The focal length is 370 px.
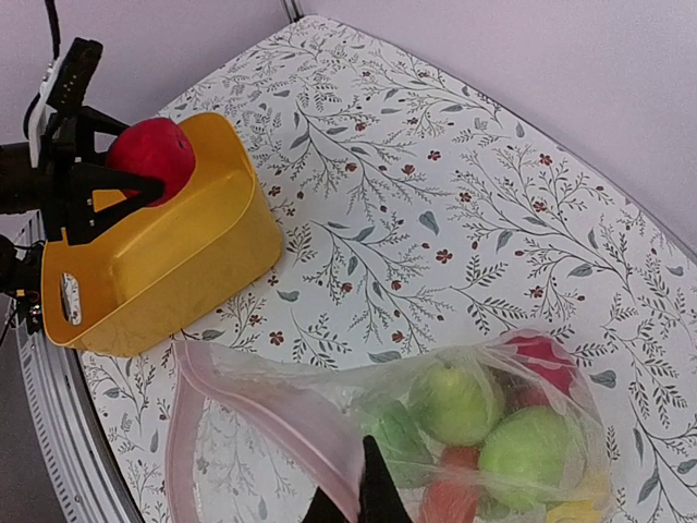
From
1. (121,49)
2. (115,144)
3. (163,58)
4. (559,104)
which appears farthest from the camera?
(163,58)

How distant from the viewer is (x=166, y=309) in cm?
35.5

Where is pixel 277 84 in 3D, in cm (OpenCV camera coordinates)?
(-12.7, -30.4, 59.1)

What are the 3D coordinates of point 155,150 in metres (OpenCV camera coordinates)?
(-0.154, -0.085, 0.259)

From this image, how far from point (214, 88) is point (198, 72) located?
124 millimetres

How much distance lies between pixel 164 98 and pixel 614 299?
87.0 cm

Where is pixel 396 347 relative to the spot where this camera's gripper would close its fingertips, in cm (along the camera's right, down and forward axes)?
(4.5, 3.5, 26.6)

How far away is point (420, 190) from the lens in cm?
43.3

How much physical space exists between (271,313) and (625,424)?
1.299 ft

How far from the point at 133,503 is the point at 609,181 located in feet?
2.364

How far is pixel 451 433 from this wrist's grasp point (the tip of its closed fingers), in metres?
0.194

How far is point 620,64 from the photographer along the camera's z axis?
0.925ft

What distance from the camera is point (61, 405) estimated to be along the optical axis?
405 mm

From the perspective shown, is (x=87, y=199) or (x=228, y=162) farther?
(x=228, y=162)

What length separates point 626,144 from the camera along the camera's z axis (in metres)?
0.342

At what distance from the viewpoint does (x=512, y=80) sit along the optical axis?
17.05 inches

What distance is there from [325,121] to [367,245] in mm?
222

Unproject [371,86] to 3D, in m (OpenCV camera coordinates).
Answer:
(0.035, -0.268, 0.536)

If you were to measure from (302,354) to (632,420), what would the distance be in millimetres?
351

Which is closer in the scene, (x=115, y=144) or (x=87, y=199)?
(x=87, y=199)

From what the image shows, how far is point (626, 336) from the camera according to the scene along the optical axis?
12.07 inches

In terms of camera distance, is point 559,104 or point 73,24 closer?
point 559,104

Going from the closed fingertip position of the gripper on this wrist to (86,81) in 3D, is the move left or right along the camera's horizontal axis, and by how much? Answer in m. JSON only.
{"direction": "left", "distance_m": 0.181}

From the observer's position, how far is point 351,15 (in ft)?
2.007

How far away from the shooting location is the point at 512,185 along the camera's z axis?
410mm

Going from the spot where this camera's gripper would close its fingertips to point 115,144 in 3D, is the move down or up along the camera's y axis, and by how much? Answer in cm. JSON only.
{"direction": "up", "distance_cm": 14.6}

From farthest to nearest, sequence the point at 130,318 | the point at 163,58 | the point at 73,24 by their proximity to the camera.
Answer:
the point at 163,58 > the point at 73,24 > the point at 130,318
